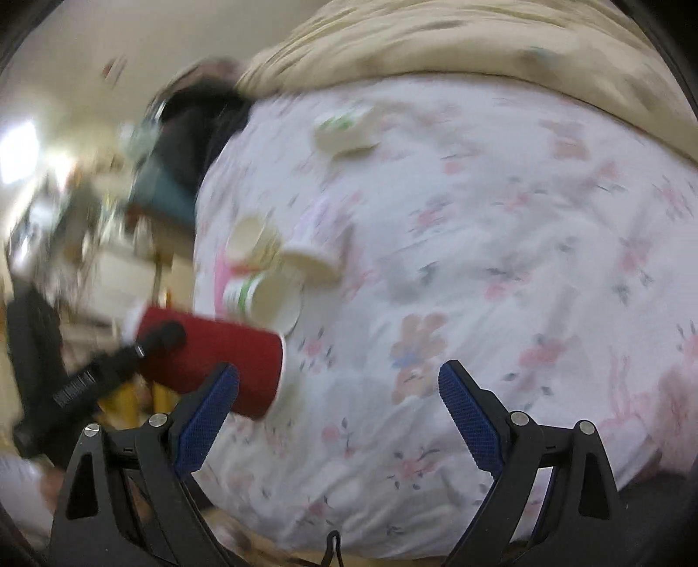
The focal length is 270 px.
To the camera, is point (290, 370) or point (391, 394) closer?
point (391, 394)

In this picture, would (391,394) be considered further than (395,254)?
No

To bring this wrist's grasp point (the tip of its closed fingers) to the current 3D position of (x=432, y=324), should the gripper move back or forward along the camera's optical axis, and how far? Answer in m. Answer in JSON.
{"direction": "forward", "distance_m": 0.085}

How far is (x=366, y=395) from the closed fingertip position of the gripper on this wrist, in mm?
116

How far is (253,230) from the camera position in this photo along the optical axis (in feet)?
1.021

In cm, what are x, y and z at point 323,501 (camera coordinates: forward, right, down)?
(19.4, -1.3, 19.8)

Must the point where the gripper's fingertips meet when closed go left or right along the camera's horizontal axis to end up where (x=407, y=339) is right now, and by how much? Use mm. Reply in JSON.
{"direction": "right", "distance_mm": 58}

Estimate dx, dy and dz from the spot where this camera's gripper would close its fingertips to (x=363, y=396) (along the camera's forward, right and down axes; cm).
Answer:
(9.9, 2.2, 5.9)

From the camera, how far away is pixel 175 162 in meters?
0.603

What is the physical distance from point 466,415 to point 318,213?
23.3cm

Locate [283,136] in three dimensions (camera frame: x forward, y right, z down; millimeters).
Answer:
(496, -116, -324)

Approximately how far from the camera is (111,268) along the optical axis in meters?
1.986

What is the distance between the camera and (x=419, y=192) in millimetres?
265

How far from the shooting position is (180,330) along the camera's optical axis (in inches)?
6.54

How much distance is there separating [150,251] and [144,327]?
880 mm

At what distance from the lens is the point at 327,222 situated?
0.266 m

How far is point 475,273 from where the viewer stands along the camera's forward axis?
205 mm

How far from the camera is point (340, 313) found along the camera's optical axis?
0.911 feet

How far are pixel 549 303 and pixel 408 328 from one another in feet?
0.402

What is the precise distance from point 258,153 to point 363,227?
0.394 metres

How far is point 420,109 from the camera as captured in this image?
28.3cm

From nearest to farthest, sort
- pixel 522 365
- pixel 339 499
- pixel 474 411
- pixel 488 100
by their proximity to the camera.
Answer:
1. pixel 474 411
2. pixel 522 365
3. pixel 339 499
4. pixel 488 100

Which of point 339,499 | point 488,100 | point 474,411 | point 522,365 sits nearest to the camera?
point 474,411

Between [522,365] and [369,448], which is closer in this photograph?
[522,365]

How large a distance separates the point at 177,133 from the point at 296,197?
65.5 centimetres

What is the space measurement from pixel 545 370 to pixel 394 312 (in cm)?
14.2

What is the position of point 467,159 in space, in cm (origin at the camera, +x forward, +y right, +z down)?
(23.4, 13.6, -13.7)
